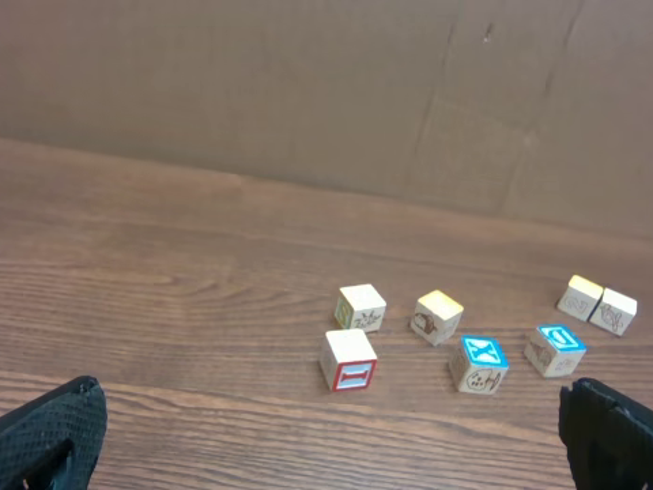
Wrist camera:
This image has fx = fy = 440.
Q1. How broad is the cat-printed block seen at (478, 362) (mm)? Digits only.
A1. 43

